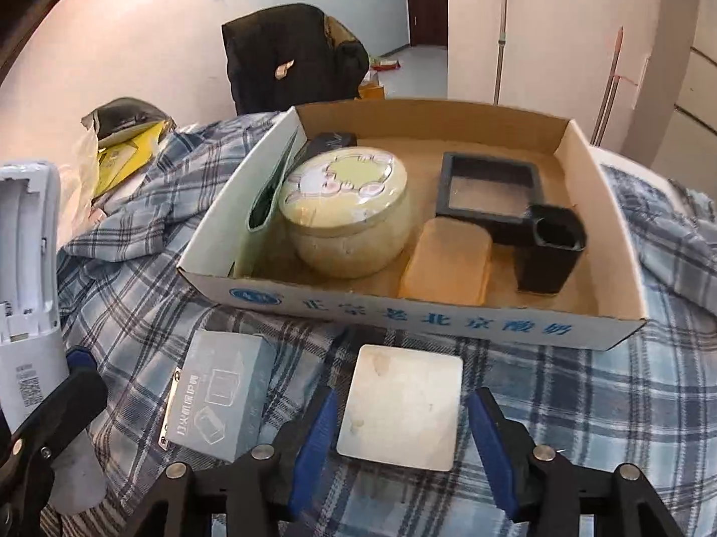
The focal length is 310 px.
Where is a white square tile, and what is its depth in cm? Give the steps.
Pixel: (402, 408)
Endpoints: (348, 398), (458, 415)
Size in the image = sqrt((458 - 348)^2 + (415 - 398)^2) = 111 px
Real size: about 4.3 cm
Distance = focal length * real size / size in the image = 310 * 4.3 / 111 = 12.0 cm
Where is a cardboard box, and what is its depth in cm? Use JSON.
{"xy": [600, 306], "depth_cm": 14.9}
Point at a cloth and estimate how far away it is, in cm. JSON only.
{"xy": [405, 536], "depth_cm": 10.7}
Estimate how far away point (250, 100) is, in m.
1.035
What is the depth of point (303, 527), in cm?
10.9
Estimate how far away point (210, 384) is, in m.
0.125
